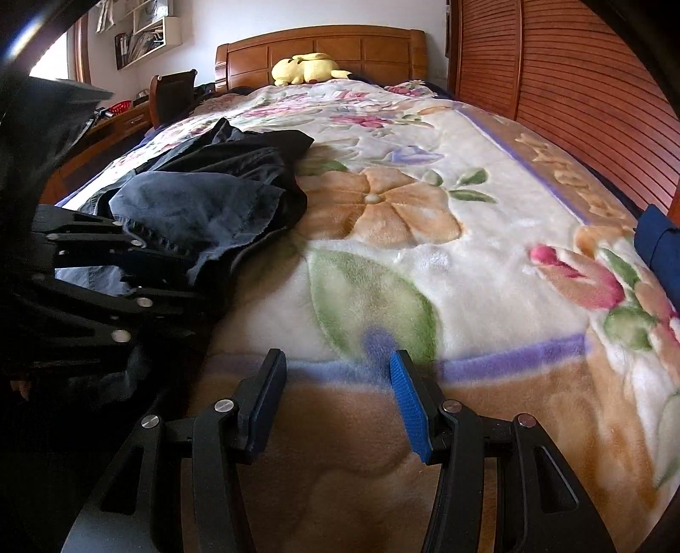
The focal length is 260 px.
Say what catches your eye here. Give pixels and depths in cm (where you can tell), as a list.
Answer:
- yellow plush toy (306, 68): 112.0 cm
- nightstand (127, 119)
- garment (204, 199): 17.8 cm
- wooden headboard (361, 46)

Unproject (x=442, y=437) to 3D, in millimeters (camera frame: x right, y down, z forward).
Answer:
(31, 44, 65)

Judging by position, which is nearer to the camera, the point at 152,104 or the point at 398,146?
the point at 398,146

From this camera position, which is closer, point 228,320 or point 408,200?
point 228,320

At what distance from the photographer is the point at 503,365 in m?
0.117

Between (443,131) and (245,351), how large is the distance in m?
0.549

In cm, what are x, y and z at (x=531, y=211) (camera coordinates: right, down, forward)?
(21.8, -9.0, 23.1)

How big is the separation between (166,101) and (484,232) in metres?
1.579

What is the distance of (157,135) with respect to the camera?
0.829 m

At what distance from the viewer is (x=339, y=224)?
8.23 inches

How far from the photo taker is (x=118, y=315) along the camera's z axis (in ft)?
0.293

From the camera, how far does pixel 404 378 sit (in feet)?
0.312

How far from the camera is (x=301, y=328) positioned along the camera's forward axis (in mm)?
139

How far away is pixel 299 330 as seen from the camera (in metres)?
0.138

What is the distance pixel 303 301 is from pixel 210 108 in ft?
5.176

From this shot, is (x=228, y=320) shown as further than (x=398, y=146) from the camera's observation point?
No

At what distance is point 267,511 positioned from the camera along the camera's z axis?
7.6cm

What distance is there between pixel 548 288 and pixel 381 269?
130mm
